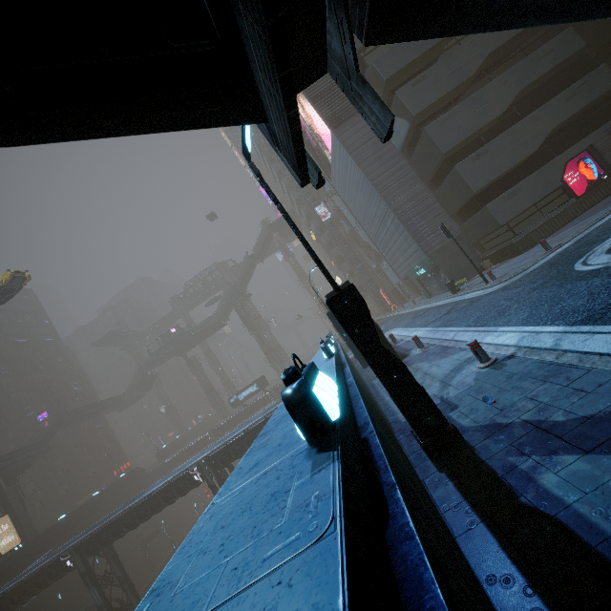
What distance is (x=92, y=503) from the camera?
143 ft

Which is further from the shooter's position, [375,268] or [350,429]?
[375,268]

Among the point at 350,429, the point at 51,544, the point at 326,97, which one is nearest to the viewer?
the point at 350,429

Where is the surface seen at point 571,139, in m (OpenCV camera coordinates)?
(16.62, -10.35, 19.09)

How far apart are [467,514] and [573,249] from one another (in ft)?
40.5

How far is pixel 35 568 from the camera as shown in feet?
84.5

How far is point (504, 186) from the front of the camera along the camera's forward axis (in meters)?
19.2

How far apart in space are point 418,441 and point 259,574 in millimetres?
4523

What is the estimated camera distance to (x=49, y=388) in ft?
194

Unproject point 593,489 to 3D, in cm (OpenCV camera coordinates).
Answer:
(268, 171, 285)

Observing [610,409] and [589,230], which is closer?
[610,409]

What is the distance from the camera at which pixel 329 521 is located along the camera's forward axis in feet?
3.68

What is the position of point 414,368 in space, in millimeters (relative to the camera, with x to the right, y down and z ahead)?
(3606, 2094, 10078)

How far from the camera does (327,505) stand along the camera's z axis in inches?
48.7

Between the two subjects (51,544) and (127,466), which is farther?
(127,466)

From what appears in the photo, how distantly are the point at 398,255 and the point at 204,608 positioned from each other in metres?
28.1

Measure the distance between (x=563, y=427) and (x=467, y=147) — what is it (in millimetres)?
20976

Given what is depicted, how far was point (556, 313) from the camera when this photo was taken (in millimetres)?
7066

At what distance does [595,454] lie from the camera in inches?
124

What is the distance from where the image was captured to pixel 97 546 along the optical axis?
25562 millimetres

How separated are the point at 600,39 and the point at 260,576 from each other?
32002 mm

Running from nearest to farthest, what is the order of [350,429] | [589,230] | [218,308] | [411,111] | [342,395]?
[350,429], [342,395], [589,230], [411,111], [218,308]

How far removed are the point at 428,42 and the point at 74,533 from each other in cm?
6187
